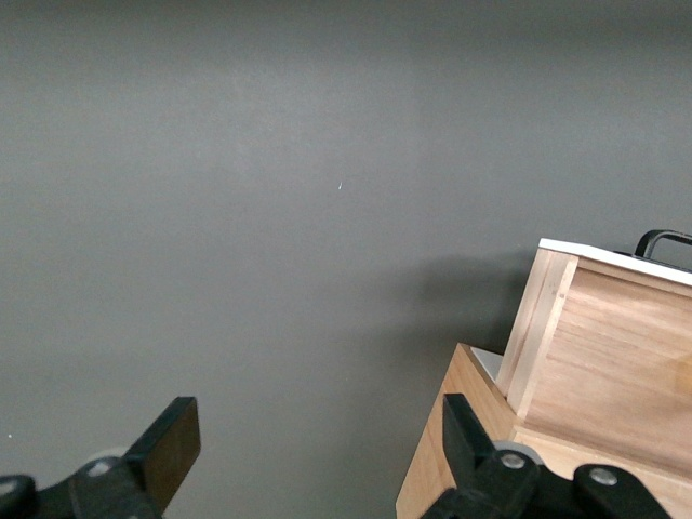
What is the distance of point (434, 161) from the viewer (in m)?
0.510

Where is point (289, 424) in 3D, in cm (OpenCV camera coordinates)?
(-8.3, 22.2, 57.9)

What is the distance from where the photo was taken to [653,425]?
1.434 ft

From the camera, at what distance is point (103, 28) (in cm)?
49.1

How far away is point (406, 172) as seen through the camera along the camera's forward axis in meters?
0.513

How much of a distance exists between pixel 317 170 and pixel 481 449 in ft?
1.442

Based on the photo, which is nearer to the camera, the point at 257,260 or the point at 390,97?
the point at 390,97

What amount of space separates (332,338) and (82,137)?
40.2 centimetres

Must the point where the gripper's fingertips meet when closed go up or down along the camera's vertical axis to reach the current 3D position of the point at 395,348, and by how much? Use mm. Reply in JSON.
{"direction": "down", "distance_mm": 50}

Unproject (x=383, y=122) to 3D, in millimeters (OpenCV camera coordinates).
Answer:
(41, -170, 503)

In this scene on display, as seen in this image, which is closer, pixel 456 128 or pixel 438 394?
pixel 456 128

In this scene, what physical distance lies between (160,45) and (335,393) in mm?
486

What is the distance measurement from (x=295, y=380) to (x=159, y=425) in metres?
0.450

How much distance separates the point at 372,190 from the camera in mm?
518

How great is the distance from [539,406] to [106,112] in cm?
60.2

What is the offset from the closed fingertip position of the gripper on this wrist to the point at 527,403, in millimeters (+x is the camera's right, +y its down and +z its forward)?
(168, 62, 206)

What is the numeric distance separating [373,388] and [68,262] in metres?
0.436

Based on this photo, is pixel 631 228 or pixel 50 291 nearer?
pixel 631 228

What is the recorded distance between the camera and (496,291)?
0.537m

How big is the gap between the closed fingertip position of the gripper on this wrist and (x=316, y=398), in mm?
426

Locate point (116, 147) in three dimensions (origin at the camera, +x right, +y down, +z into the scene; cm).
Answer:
(-28.9, -14.5, 51.6)

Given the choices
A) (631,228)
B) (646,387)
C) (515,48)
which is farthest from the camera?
(631,228)

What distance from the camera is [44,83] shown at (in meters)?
0.504

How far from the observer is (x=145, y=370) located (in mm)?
570

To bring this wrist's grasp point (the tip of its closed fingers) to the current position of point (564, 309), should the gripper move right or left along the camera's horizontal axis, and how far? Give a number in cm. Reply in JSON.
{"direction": "right", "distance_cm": 22.7}

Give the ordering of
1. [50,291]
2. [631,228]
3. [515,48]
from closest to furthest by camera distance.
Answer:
[515,48] < [631,228] < [50,291]

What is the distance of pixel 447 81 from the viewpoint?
492mm
